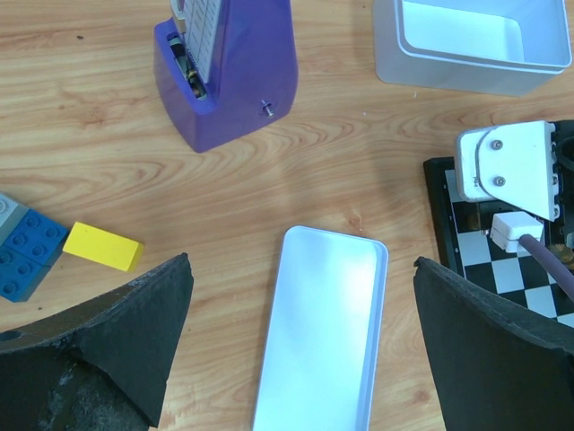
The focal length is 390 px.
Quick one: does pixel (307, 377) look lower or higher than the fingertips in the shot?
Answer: lower
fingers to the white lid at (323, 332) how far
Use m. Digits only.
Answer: 0.22
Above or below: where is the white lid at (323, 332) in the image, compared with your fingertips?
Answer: below
